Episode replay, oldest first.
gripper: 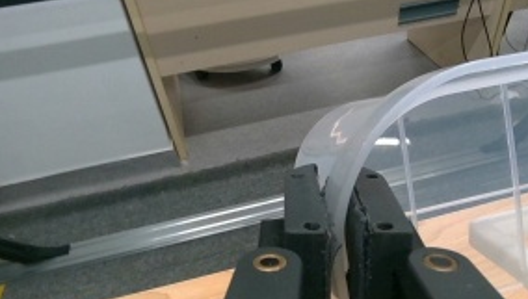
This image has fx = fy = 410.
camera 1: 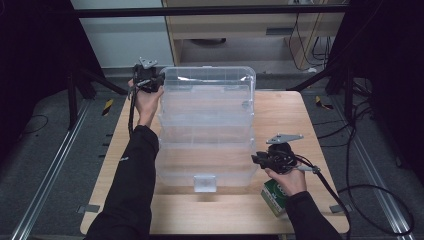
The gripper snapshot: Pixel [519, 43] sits 1.64 m from the camera.
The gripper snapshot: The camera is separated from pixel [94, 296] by 1.05 m.
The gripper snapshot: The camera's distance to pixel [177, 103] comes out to 1.58 m.
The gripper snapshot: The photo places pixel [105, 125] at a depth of 1.30 m.
